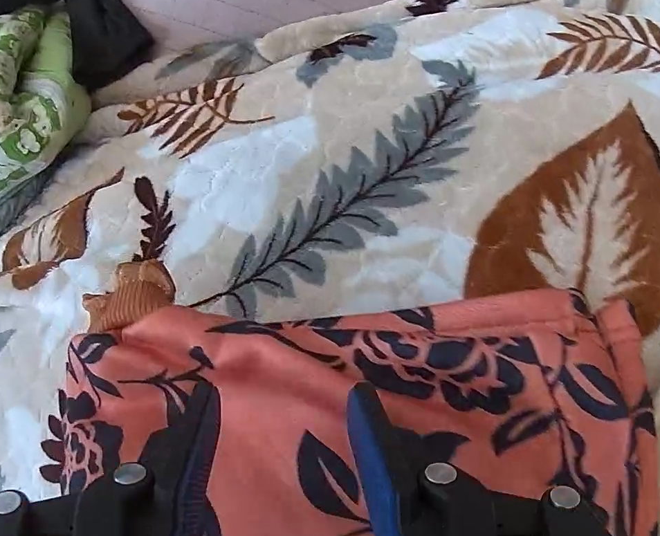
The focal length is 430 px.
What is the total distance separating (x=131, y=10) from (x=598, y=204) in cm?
43.2

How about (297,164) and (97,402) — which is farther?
(297,164)

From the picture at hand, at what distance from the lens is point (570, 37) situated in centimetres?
25.7

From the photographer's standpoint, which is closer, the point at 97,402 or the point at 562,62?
the point at 97,402

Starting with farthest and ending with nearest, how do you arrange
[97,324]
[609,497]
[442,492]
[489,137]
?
1. [489,137]
2. [97,324]
3. [609,497]
4. [442,492]

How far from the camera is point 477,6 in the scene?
0.982 ft

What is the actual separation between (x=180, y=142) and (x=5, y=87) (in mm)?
203

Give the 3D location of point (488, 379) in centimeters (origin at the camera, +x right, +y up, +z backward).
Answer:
(5.1, -3.5, -12.7)

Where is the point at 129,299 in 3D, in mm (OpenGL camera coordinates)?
(-84, -13, -165)

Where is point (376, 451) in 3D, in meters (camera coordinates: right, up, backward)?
(0.011, -0.039, -0.085)

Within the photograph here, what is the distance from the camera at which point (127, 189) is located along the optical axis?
0.940 feet

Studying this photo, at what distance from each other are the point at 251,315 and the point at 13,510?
0.170m

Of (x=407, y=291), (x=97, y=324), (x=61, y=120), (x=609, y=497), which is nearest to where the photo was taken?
(x=609, y=497)

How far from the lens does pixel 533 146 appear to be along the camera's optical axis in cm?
22.1

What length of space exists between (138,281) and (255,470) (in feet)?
0.305

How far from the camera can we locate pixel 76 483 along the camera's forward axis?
0.131 m

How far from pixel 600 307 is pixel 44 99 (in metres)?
0.446

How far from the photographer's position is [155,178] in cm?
28.2

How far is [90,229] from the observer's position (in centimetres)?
29.2

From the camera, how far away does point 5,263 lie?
31.1 centimetres

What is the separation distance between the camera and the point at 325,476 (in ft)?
0.421

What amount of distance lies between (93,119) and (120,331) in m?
0.334

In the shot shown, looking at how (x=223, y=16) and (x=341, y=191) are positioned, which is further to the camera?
(x=223, y=16)
